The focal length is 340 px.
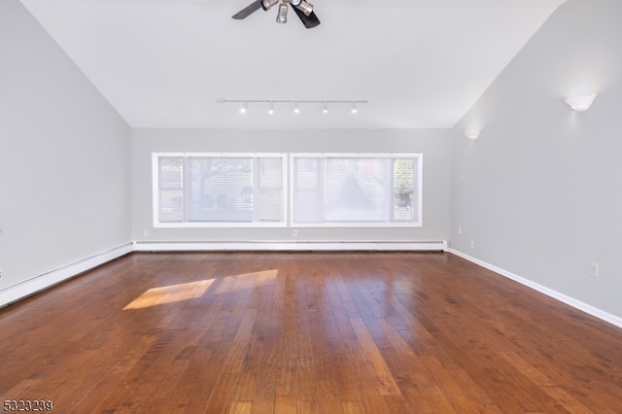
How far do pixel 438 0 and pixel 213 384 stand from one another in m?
4.21

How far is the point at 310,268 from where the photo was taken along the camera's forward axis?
16.9ft

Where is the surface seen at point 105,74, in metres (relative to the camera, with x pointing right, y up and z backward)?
(-2.90, 1.87, -4.82)

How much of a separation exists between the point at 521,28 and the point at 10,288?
637 centimetres

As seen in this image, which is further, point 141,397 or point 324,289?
point 324,289

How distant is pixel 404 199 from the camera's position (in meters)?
6.70

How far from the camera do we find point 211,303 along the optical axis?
11.8 ft

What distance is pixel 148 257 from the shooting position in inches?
235

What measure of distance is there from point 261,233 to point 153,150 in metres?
2.52

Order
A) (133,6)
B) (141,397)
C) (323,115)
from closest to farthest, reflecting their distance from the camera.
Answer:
(141,397), (133,6), (323,115)

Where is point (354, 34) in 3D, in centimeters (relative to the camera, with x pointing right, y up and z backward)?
(53, 211, -419)

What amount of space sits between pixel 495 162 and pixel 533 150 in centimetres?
79

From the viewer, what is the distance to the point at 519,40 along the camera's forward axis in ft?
13.9

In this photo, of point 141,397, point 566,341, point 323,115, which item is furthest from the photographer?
point 323,115

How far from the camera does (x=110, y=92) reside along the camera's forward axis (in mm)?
5262

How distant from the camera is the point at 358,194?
6715 millimetres

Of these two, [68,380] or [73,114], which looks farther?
[73,114]

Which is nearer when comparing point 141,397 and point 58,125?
point 141,397

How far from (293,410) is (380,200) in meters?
5.24

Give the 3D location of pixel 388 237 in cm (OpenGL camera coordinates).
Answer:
(148, -59, -654)

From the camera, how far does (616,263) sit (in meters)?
3.07

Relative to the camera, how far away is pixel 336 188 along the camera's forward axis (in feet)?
22.0

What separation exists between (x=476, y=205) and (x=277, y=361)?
4.36 m
